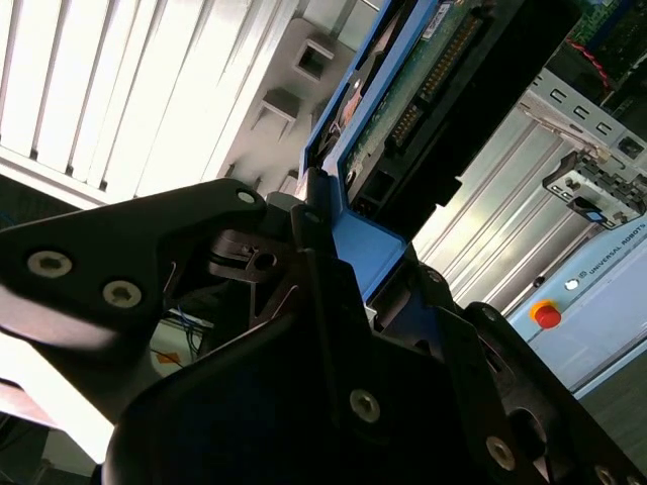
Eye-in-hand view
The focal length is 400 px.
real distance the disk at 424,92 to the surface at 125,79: 40.1 cm
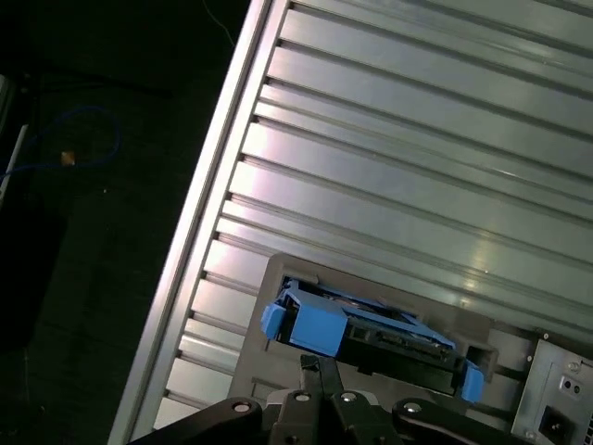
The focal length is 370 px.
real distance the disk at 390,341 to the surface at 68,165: 127.2 cm
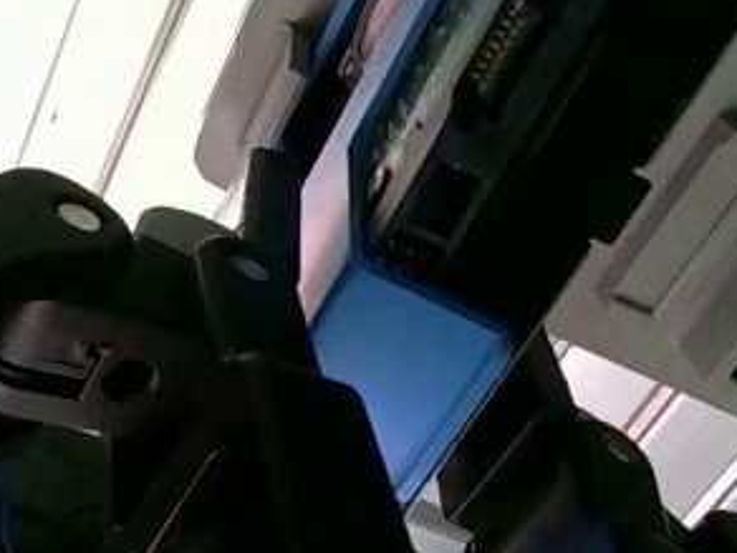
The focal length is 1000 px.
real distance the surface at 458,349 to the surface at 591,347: 18.5 cm
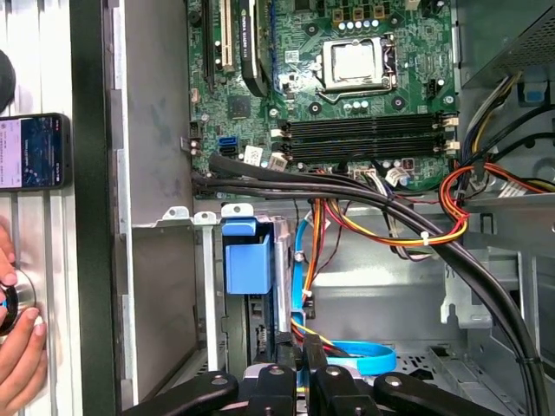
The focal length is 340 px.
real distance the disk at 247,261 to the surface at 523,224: 17.4 cm
